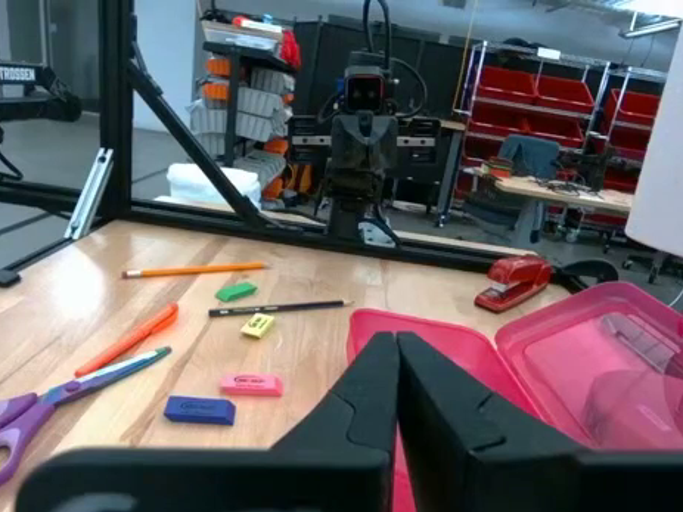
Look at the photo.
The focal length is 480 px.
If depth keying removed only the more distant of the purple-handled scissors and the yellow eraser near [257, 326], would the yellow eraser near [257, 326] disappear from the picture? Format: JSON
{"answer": "yes"}
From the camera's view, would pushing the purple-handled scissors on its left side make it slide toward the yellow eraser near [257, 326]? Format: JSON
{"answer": "yes"}
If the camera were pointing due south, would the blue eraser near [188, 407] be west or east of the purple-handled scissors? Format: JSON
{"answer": "west"}
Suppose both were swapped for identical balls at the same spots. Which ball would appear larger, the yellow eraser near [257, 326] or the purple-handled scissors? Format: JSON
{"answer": "the purple-handled scissors"}
